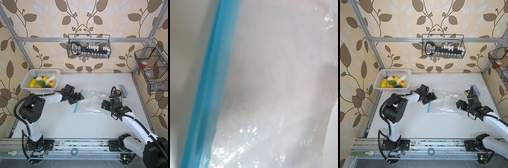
how far the spot at (x=226, y=96) from the zipper located at (x=213, y=77)
Measure in millimeters.
16mm
How much distance separates the camera from the zipper located at (x=213, y=77)? Measure in millimeters.
100mm
What's the depth of the spot at (x=202, y=157) in this frame? Measure in millimeters.
102mm
How far away from the viewer does the spot at (x=235, y=15) sit? Measure in millimeters.
103mm
What's the z-distance of the spot at (x=226, y=96) from the camera? Measure in millimeters.
108mm
What margin of depth does the spot at (x=308, y=33) have over the spot at (x=212, y=147)? Measure in millimeters.
45mm
Depth reading at the spot at (x=212, y=133)? Measure in millimeters.
105mm
